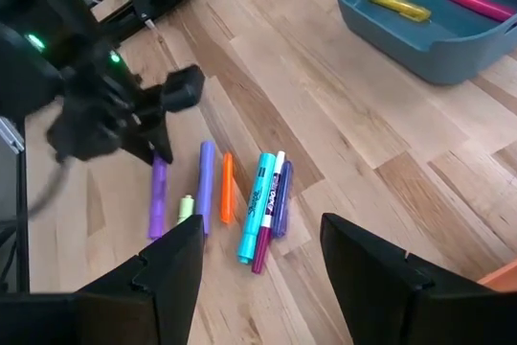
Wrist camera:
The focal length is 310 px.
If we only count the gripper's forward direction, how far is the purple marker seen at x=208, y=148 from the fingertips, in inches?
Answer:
About 11.0 in.
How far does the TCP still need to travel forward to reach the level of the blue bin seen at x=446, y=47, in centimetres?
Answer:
Approx. 19.4 cm.
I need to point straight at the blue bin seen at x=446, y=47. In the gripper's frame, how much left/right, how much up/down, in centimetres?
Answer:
Aligning the claw with the blue bin seen at x=446, y=47 in the tool frame takes 17.2 cm to the right and 6.4 cm up.
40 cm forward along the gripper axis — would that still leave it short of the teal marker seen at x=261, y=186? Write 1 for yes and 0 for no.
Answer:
0
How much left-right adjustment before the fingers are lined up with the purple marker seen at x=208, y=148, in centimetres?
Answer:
4.7 cm to the left.
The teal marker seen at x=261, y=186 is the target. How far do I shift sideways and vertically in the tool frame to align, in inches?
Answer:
Move the gripper 0.6 in to the right and 3.0 in down.
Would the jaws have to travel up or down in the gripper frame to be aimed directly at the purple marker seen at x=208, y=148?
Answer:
It's down in the gripper's frame.
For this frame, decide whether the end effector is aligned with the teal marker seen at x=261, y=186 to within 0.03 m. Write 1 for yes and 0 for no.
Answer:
0
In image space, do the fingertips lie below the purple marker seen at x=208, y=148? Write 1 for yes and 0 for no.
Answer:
1.
